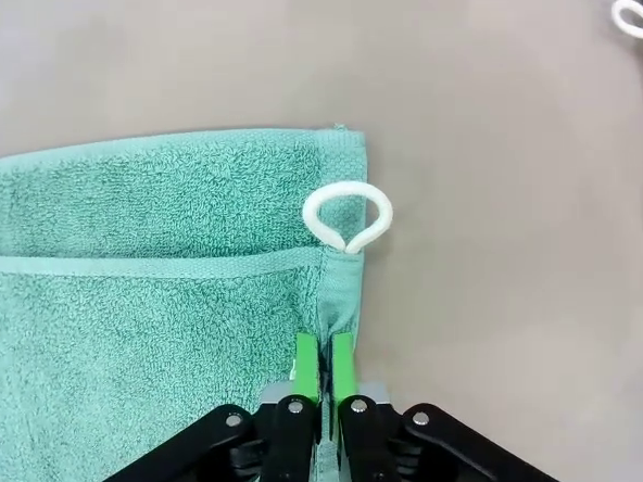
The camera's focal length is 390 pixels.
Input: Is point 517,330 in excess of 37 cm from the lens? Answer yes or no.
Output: no
